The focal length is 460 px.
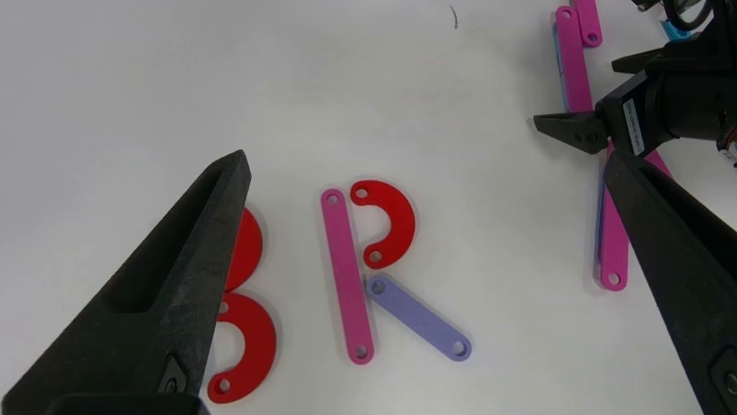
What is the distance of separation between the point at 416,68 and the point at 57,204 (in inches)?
12.00

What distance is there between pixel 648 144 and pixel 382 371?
0.799 feet

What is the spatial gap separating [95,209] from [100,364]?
13.08 inches

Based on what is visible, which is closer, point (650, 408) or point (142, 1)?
point (650, 408)

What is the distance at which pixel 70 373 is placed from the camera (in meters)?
0.068

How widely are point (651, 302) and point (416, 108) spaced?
0.786ft

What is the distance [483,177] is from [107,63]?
0.332 meters

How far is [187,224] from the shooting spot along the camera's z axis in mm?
96

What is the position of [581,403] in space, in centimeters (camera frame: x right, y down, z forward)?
(15.0, 13.7, 31.8)

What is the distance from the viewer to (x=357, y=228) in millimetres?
355

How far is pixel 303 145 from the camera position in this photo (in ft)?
1.233

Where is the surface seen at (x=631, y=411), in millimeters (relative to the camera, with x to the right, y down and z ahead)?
(185, 143, 317)

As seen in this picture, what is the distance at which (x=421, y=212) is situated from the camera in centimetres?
36.0

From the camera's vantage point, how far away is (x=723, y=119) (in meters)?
0.257

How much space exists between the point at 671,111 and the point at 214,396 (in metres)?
0.351

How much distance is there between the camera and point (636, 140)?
303mm

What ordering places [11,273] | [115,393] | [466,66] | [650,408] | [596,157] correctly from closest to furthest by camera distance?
[115,393] < [650,408] < [11,273] < [596,157] < [466,66]

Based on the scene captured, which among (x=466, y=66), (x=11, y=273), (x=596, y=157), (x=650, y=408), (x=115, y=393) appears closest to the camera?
(x=115, y=393)

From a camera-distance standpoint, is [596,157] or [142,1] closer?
[596,157]

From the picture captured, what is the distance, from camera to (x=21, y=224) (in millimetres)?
352

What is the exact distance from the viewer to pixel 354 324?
327mm

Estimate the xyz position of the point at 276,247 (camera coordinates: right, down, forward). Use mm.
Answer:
(-68, 29, 349)

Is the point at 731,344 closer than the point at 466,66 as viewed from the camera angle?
Yes
